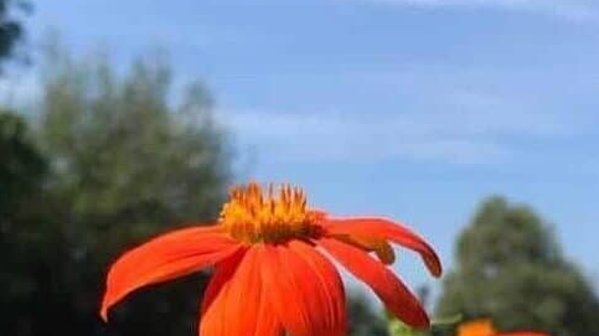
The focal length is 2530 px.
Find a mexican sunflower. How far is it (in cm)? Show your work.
Pixel: (274, 277)
Edges: (106, 284), (440, 267)
Size in the image = sqrt((440 - 106)**2 + (284 - 267)**2) = 334 px
Actual size ~ 7.3 cm
Depth = focal length * actual size / size in the image = 2530 * 7.3 / 334 = 55.3 cm
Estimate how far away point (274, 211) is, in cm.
57.6
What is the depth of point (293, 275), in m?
0.54
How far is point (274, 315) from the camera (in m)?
0.53
